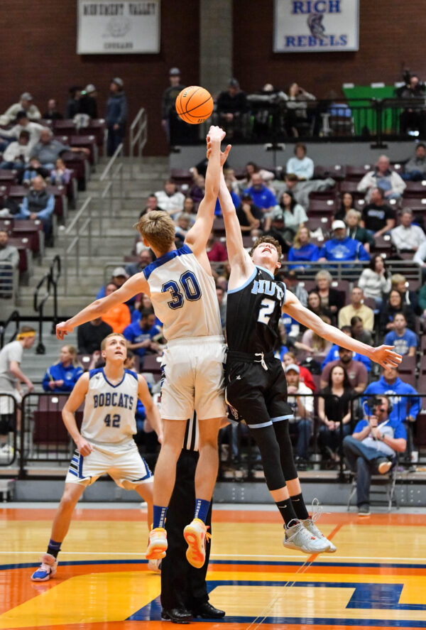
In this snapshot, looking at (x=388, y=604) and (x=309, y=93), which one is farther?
(x=309, y=93)

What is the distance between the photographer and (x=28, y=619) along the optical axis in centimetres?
683

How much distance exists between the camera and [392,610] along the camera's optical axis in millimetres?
7000

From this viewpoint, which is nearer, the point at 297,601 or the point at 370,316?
the point at 297,601

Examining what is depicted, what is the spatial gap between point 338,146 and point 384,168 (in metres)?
2.36

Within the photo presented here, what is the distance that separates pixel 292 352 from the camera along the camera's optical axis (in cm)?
1361

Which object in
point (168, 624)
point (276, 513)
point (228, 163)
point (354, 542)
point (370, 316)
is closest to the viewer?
point (168, 624)

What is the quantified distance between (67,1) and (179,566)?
21117mm

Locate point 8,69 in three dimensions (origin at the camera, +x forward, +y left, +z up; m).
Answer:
(25.73, 5.16, 6.19)

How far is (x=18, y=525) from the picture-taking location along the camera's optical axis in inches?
432

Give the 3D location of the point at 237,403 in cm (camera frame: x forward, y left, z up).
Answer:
(660, -16, -57)

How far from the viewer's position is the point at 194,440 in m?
6.89

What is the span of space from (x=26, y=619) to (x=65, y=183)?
14502mm

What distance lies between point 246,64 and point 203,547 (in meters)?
19.5

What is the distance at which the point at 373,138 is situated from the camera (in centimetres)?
2033

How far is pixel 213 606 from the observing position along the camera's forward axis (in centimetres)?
704

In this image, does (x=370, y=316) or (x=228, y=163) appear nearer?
(x=370, y=316)

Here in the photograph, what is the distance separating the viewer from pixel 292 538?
6.64m

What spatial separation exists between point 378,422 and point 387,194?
22.7 feet

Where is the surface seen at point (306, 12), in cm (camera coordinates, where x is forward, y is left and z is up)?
(2375, -217, 703)

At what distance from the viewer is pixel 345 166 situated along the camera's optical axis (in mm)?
19562

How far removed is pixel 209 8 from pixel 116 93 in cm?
353

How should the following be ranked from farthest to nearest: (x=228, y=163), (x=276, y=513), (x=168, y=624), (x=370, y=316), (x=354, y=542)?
(x=228, y=163)
(x=370, y=316)
(x=276, y=513)
(x=354, y=542)
(x=168, y=624)
